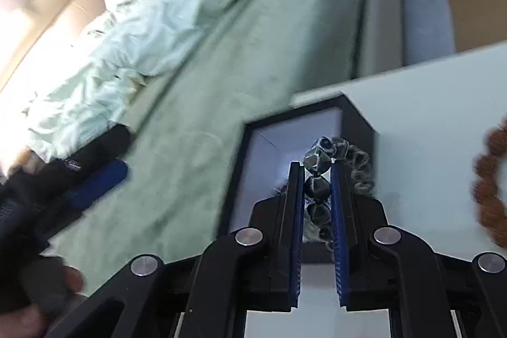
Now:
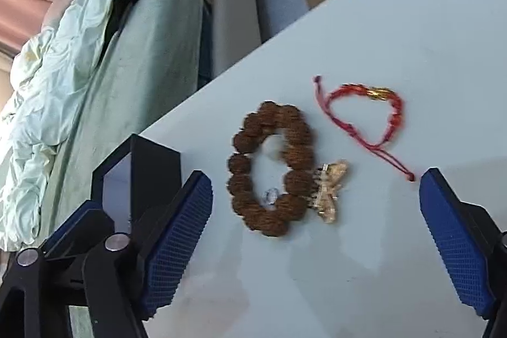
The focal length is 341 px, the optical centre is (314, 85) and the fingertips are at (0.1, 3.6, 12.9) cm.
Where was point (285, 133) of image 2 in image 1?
out of view
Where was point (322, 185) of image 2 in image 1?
out of view
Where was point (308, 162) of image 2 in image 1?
out of view
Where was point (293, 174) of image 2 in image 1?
out of view
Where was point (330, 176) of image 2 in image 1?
out of view
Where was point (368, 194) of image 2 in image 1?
out of view
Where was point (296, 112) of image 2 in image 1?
out of view
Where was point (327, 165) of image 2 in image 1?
out of view
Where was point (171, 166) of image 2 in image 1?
[368, 145]
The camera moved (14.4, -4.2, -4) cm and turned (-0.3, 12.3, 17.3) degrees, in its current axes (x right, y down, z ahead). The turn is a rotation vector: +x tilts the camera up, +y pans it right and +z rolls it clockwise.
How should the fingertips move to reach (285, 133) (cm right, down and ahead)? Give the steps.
In image 1: out of view, so can't triangulate
Depth by eye ≈ 24.4 cm
Right of the camera = (x - centre x) * depth / focal length = (285 - 314) * 24.4 / 341 = -2.1 cm
Down from the camera = (y - centre y) * depth / focal length = (133 - 85) * 24.4 / 341 = 3.4 cm
Offset = (right, down, depth) - fingertips = (-2.1, 3.4, 24.4) - (0.1, 3.6, 12.9) = (-2.2, -0.2, 11.5) cm
Between the fingers? no
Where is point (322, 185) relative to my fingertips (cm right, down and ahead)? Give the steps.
In image 1: out of view, so can't triangulate
Depth by eye ≈ 21.9 cm
Right of the camera ≈ 0.5 cm
Down from the camera ≈ 6.6 cm
Offset = (right, down, depth) - fingertips = (0.5, 6.6, 21.9) - (0.1, 3.6, 12.9) = (0.4, 3.0, 9.0) cm
Between the fingers? no
